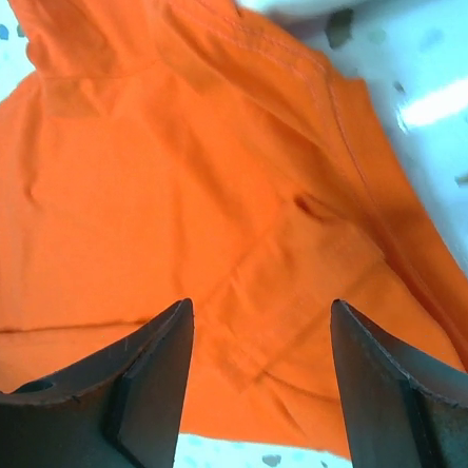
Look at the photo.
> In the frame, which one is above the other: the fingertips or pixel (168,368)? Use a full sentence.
In the frame, the fingertips are above pixel (168,368).
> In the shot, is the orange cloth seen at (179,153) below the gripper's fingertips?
No.
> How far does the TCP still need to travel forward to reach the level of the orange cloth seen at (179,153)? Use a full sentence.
Projected onto the approach axis, the distance from the fingertips to the orange cloth seen at (179,153) comes to 6 in.
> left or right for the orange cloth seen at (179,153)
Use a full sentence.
The side of the gripper that the orange cloth seen at (179,153) is on is the left.
